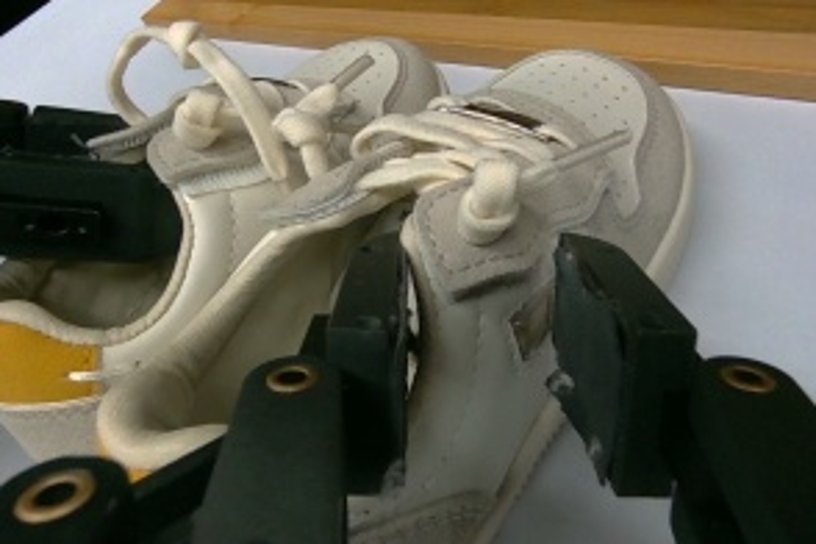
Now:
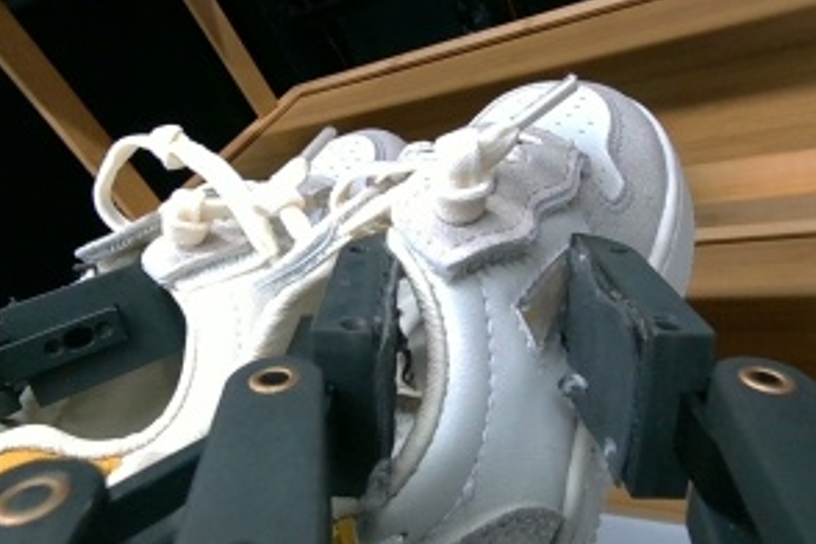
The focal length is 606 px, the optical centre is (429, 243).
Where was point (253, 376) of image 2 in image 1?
on the gripper
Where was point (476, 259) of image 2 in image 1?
moved
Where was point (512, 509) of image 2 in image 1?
moved
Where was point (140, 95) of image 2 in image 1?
out of view
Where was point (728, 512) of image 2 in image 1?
on the gripper
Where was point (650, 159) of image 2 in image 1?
moved
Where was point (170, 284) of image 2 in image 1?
moved
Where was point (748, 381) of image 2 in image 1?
on the gripper
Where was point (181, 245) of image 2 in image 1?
moved
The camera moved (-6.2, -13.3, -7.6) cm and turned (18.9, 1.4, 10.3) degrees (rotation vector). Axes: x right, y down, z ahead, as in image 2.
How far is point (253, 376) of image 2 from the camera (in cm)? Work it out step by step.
Match in image 1: it moves with the camera, so can't triangulate
Depth by eye ≈ 7.0 cm
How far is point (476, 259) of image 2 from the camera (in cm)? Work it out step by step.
Match in image 1: it moved, so can't triangulate
Depth by eye ≈ 9.6 cm
